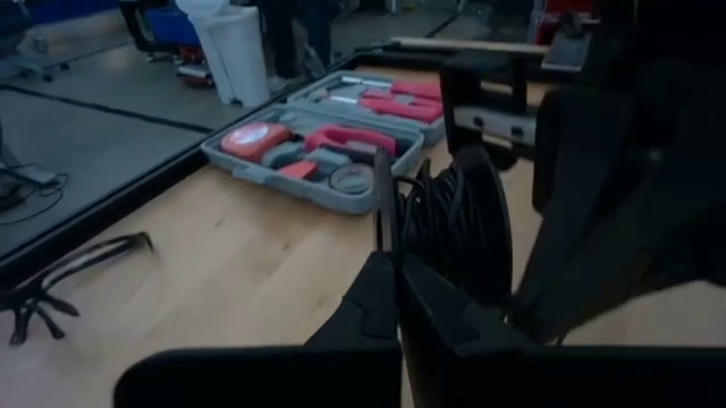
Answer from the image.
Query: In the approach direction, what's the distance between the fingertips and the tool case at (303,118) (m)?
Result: 0.331 m.
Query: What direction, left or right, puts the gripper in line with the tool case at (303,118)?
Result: Left.
